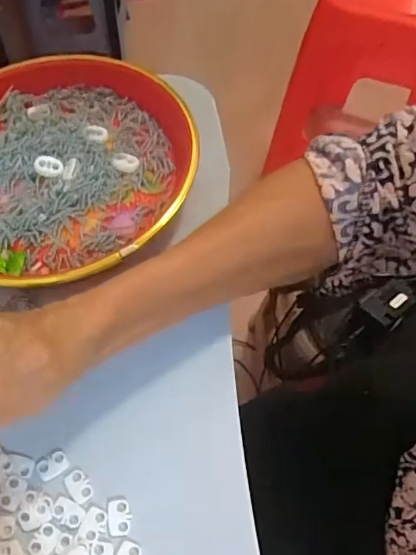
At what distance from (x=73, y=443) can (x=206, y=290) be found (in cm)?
11.8

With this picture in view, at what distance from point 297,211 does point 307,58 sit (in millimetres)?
1105

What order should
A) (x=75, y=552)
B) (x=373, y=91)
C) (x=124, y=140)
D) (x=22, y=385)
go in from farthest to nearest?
(x=373, y=91) > (x=124, y=140) > (x=75, y=552) > (x=22, y=385)

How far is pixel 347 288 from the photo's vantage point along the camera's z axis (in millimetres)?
348

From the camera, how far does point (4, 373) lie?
0.212 metres

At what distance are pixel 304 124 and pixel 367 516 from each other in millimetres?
1265

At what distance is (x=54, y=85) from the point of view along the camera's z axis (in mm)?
442

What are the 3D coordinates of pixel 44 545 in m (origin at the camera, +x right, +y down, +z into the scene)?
(-0.087, 0.143, 0.249)

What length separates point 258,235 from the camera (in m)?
0.293

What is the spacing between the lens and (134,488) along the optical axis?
10.63 inches

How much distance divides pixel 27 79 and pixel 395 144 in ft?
0.983

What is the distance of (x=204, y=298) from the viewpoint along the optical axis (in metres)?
0.287

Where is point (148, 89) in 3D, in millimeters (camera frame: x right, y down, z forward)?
(-51, -149, 423)

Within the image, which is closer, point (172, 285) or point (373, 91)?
point (172, 285)

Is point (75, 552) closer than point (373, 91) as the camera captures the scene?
Yes

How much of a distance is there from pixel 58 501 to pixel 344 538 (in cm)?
33.6

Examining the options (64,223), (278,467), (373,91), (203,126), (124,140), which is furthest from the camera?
(373,91)

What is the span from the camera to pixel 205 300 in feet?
0.948

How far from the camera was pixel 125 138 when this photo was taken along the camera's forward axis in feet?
1.355

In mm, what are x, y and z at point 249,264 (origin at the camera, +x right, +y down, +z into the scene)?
(21, -6, 295)

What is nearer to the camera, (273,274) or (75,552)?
(75,552)

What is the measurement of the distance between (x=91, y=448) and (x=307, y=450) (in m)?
0.306

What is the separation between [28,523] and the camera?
10.02 inches
